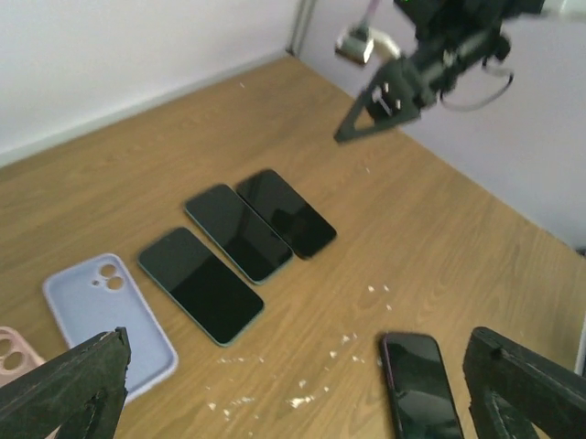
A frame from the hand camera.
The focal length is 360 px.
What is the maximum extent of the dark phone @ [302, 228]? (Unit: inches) 5.7 inches
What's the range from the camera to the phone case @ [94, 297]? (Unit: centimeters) 36.6 centimeters
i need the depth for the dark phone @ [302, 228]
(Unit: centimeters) 48.8 centimeters
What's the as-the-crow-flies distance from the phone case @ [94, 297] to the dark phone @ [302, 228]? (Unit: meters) 0.258 meters
